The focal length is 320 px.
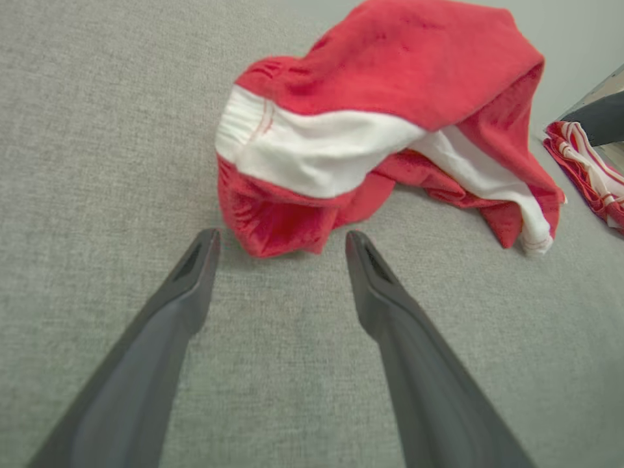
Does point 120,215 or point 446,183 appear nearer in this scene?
point 120,215

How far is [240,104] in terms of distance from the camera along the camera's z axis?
0.097 m

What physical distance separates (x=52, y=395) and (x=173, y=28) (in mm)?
208

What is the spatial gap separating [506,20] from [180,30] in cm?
18.3

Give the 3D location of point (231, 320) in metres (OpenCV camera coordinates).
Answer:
(-0.030, 0.033, 0.117)

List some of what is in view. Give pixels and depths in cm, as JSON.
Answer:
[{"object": "garment", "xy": [376, 65], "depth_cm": 10.7}]

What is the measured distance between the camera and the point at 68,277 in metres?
0.094

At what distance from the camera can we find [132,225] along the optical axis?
0.112m

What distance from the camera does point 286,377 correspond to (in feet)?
0.394

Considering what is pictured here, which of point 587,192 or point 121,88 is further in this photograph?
point 587,192

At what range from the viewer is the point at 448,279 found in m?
0.190

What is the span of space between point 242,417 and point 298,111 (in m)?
0.103

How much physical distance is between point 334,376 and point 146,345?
88 mm

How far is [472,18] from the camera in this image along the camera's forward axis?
13.9 cm

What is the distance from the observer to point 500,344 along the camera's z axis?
7.51 inches

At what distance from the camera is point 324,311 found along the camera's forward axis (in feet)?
0.458

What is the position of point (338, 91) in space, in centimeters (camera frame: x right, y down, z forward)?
(0.8, -4.5, 9.9)

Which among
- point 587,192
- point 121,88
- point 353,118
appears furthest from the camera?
point 587,192
